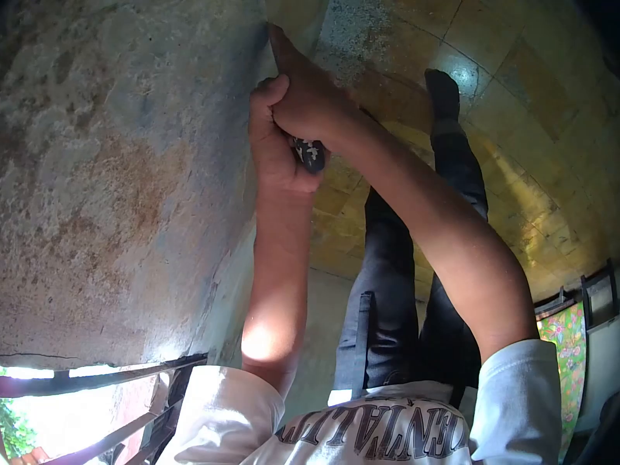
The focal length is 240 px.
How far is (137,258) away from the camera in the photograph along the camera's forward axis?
0.143m

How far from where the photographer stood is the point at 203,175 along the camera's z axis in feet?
0.731

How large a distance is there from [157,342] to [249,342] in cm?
11.9

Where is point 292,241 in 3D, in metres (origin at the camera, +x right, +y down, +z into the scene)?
(-0.018, 0.010, 0.245)

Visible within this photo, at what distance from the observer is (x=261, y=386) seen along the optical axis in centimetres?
23.8

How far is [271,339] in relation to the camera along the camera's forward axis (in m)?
0.268

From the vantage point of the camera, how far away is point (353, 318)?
0.490 m

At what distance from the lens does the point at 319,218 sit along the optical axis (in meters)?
1.346

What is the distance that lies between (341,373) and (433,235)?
0.386 meters

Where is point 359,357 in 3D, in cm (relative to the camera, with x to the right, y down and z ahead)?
(10.2, 24.6, 42.0)

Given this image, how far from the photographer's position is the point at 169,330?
239 millimetres

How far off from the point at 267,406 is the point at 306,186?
249 mm

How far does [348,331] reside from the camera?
48.4 cm

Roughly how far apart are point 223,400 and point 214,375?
0.043m

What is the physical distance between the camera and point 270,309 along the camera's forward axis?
0.863ft

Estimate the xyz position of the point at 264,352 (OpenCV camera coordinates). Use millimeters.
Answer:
(-55, 152, 270)
